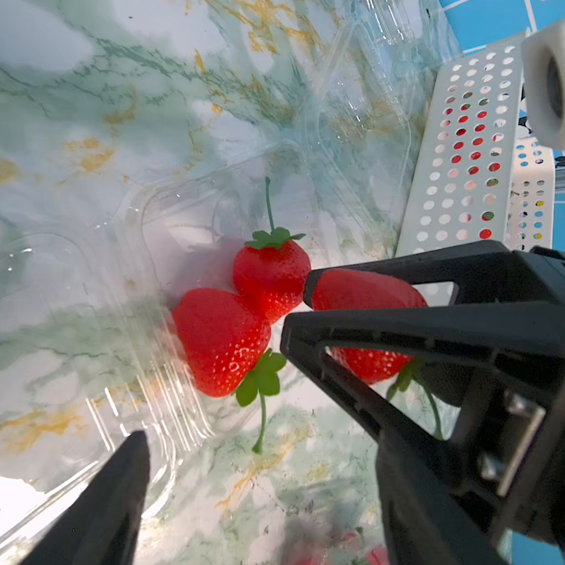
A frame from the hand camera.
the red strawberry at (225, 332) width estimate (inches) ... 1.6
